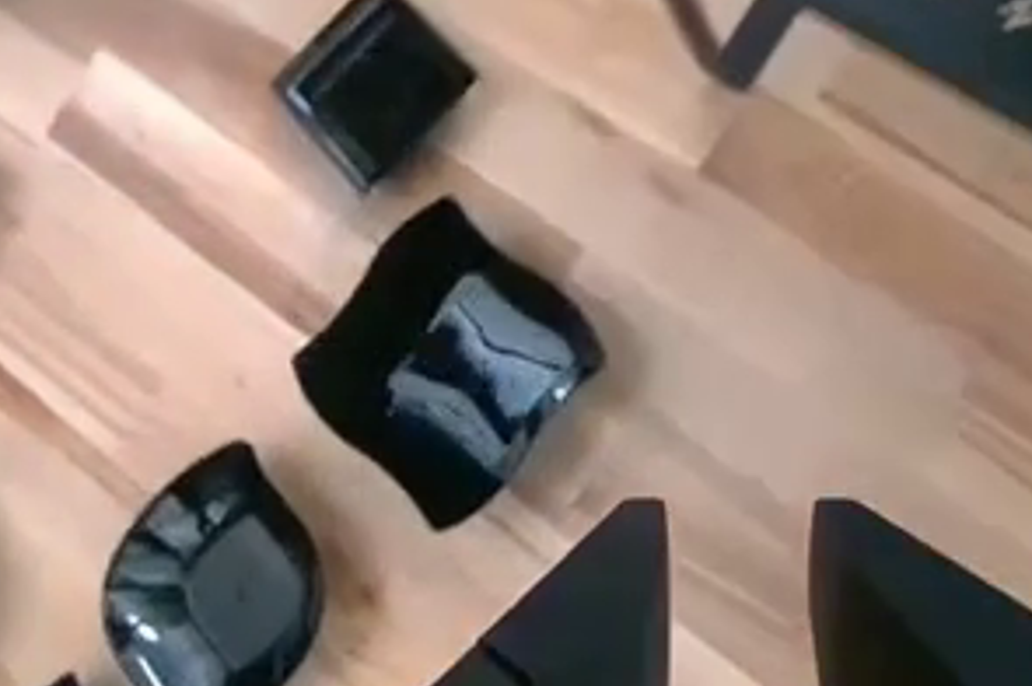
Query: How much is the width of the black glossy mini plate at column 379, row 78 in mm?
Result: roughly 61 mm
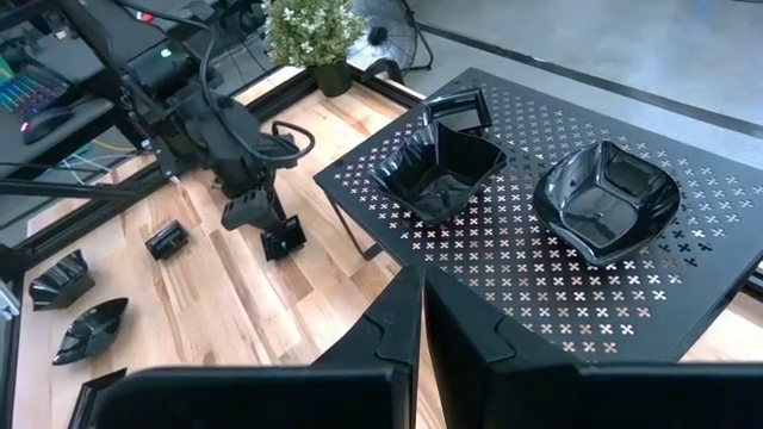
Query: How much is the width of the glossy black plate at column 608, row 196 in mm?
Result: roughly 78 mm
